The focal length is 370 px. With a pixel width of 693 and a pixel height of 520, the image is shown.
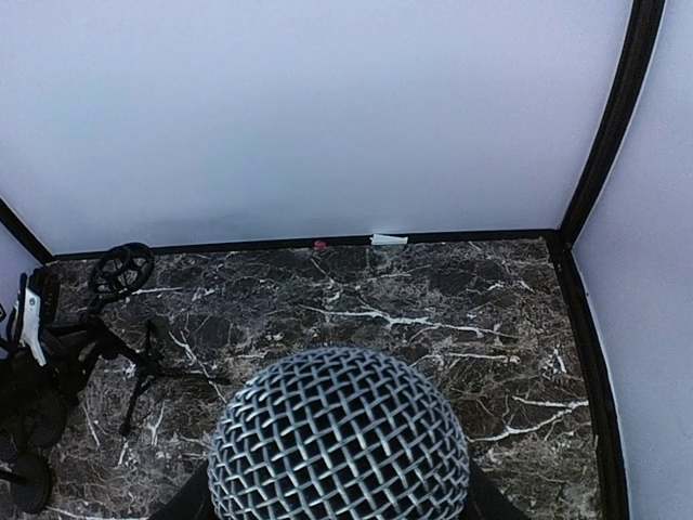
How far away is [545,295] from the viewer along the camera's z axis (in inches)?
20.43

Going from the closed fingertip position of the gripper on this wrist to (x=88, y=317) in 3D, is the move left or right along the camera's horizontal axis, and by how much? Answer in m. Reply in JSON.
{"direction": "left", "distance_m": 0.290}

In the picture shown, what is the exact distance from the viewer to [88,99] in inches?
17.38

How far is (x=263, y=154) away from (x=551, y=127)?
1.399 ft

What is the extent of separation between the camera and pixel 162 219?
0.651 m

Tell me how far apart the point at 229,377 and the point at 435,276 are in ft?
1.151

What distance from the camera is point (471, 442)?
41.2 cm

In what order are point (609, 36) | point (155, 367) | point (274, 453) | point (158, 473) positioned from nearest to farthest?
point (274, 453) → point (609, 36) → point (158, 473) → point (155, 367)

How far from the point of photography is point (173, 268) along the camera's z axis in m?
0.657

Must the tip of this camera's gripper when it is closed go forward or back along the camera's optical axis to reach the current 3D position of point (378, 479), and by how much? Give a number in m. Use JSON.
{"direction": "back", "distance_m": 0.033}

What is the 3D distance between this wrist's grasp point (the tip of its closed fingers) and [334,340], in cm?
44.1

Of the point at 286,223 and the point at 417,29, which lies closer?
the point at 417,29

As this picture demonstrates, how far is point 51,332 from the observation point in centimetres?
31.9

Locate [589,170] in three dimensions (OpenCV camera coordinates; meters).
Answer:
(0.398, -0.142, 0.479)

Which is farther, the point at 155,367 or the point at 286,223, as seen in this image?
the point at 286,223

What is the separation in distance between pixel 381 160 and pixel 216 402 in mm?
426

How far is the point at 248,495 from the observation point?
0.061 meters

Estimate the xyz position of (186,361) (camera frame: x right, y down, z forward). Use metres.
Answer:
(-0.234, 0.157, 0.537)

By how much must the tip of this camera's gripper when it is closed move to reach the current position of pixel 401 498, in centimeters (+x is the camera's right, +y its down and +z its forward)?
(1.2, -0.7, -3.4)

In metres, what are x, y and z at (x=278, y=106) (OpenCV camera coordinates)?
(-0.077, -0.207, 0.465)

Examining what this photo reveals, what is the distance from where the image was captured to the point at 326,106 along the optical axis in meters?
0.463

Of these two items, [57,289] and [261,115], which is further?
[261,115]

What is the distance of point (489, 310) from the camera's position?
0.520 meters

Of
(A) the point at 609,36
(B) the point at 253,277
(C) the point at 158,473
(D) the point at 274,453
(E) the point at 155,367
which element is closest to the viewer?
(D) the point at 274,453

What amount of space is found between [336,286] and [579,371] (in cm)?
39.6

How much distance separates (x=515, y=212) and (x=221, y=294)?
1.719 ft
